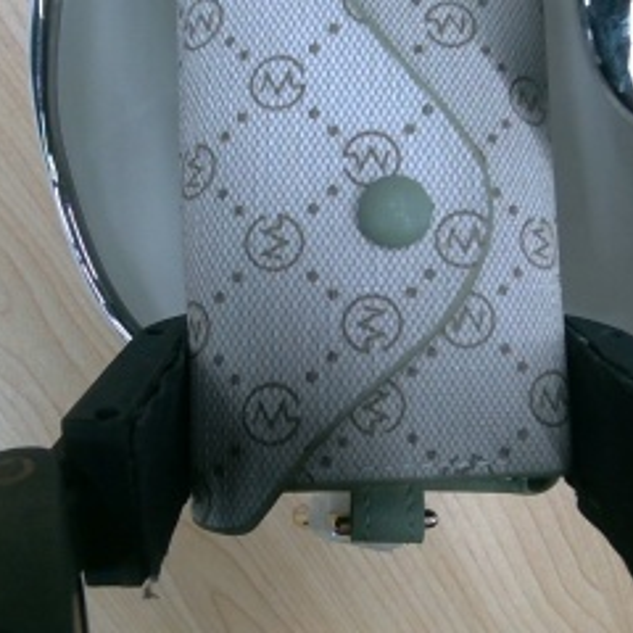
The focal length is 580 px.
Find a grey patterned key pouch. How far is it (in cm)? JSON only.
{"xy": [373, 309], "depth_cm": 7.9}
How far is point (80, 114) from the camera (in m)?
0.107
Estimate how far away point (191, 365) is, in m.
0.083
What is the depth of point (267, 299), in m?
0.079
